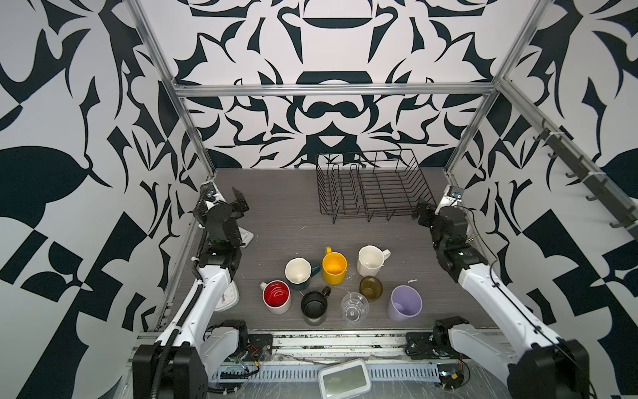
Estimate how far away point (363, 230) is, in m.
1.025
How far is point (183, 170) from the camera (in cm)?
105.5
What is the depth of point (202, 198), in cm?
51.5
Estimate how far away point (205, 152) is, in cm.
118.6
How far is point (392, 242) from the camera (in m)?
0.991
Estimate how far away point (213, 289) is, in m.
0.514
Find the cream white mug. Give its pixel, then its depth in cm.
(371, 258), 88.8 cm
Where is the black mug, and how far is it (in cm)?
(314, 304), 82.7 cm
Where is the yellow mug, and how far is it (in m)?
(334, 265), 0.902 m
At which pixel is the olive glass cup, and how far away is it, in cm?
(371, 288), 85.9 cm
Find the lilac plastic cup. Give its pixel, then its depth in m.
(403, 305), 0.829 m
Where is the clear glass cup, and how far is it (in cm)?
(355, 306), 83.0 cm
